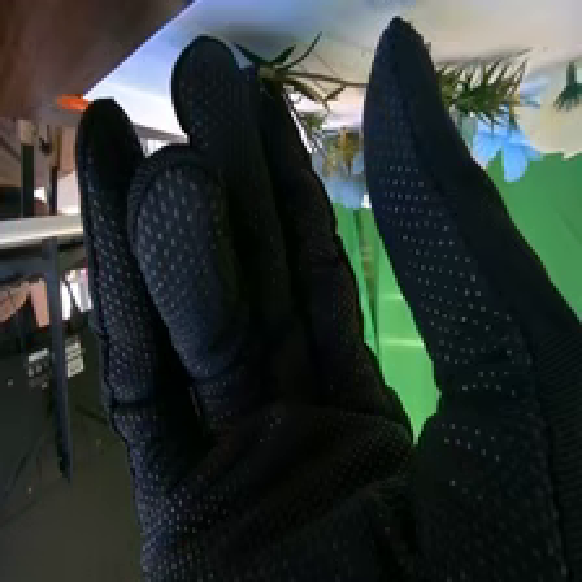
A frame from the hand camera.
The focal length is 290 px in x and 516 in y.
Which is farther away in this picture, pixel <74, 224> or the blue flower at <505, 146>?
pixel <74, 224>
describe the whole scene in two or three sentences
a hand in a dotted black glove fills most of the view, with its fingers pointing up. behind it on the right are a bright green surface, pale blue petals and spiky green leaves against something whitish. the left side is darker and cluttered, with a brown surface in the top corner and some thin dark poles below.
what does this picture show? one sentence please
a black gloved hand with small pale dots on it is held up in front of a bright green surface and some artificial-looking flowers and greenery.
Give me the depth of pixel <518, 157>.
approximately 20.6 centimetres
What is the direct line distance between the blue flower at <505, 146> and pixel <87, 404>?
approximately 59.3 centimetres
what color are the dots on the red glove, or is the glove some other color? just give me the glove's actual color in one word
black
